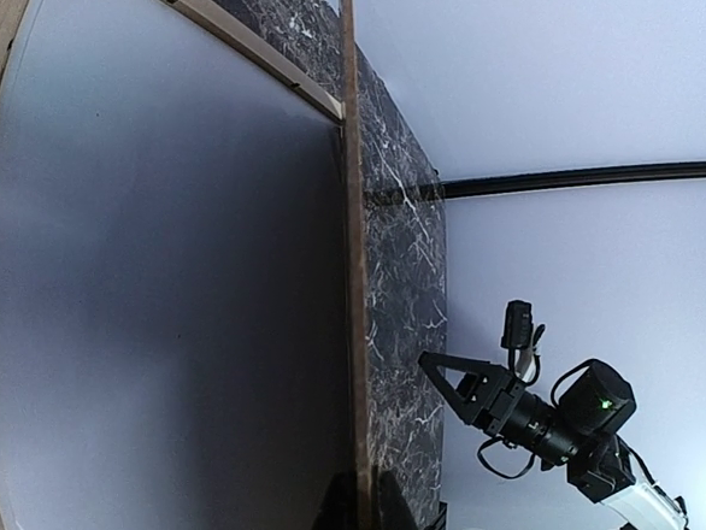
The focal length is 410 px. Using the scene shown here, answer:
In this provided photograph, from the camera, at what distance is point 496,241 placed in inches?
35.64

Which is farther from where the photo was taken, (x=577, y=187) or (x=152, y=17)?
(x=577, y=187)

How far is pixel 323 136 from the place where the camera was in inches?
15.52

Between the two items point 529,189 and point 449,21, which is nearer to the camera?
point 449,21

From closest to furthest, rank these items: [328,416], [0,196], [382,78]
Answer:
[0,196] → [328,416] → [382,78]

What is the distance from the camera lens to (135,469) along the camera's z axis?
0.577ft

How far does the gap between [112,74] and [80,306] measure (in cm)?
12.1

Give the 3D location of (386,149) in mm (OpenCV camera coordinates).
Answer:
(46, -161, 562)

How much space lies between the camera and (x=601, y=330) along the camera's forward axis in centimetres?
75.9

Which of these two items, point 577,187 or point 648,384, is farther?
point 577,187

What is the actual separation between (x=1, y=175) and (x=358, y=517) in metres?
0.179

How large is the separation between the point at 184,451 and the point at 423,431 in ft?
1.669

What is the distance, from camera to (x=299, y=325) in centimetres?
33.6

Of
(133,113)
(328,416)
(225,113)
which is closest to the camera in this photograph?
(133,113)

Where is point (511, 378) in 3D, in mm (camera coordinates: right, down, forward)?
(157, 112, 378)

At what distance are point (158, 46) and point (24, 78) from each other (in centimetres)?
9.3

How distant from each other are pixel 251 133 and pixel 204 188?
70mm

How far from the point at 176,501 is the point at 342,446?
0.710ft

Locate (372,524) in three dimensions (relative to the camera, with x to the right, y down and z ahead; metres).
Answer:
(0.004, 0.051, 0.070)

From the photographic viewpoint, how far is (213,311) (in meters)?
0.246

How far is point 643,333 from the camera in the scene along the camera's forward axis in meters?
0.718

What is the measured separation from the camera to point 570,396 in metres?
0.379

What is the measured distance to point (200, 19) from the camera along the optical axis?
0.229 m
